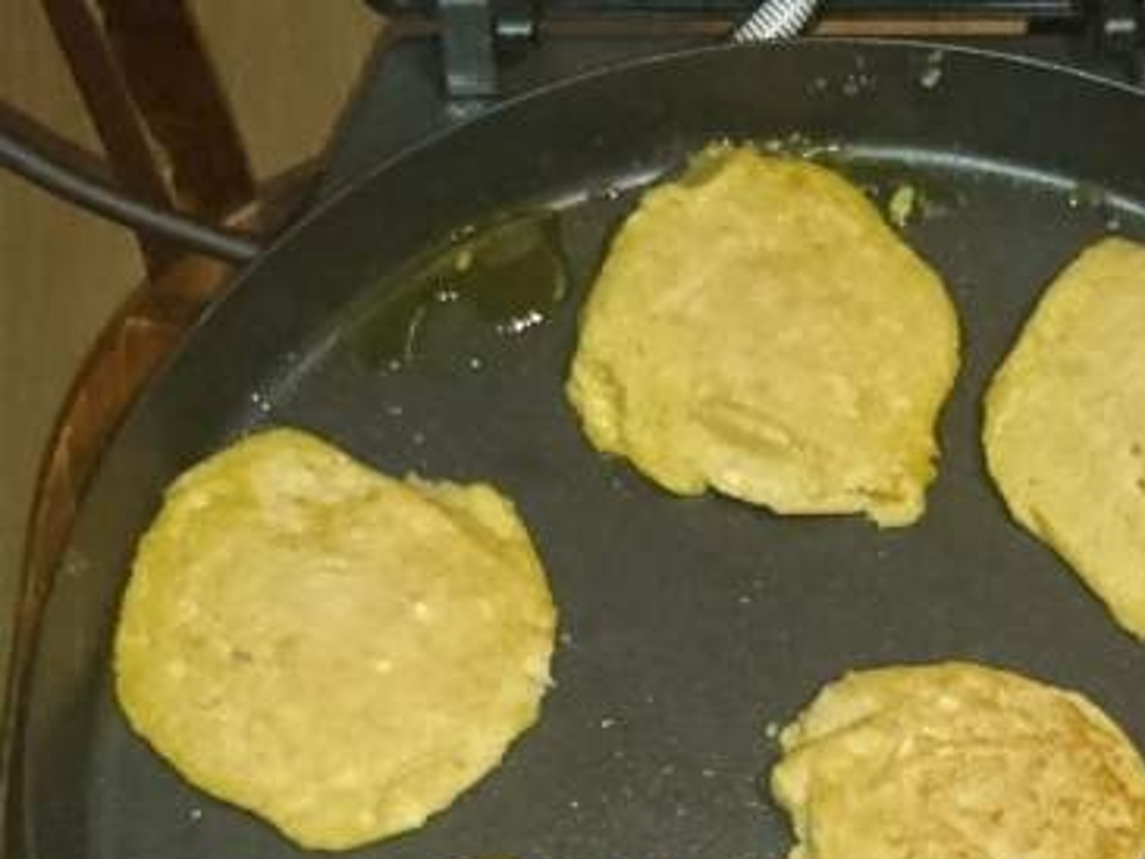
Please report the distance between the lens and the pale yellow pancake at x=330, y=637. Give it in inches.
30.3 in
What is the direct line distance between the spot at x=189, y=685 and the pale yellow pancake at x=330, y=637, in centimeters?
3.5 cm
